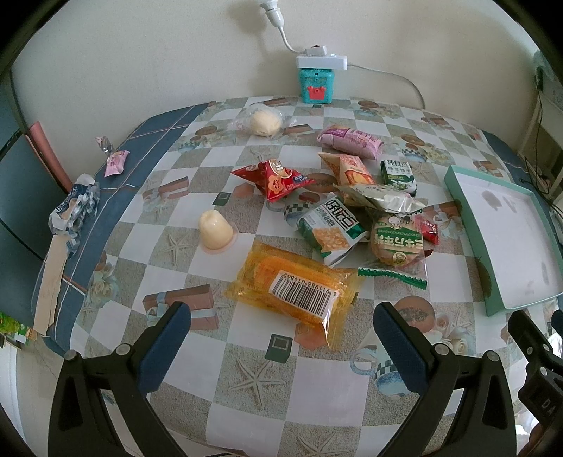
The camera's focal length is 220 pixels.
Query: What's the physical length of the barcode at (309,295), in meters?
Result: about 0.048 m
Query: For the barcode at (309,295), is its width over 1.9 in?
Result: nope
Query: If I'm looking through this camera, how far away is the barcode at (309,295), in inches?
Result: about 6.3 in
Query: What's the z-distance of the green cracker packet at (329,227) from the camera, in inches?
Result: about 8.4 in
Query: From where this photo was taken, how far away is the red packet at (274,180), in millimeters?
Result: about 233 mm
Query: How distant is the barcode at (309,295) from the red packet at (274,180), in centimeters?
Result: about 13.4 cm
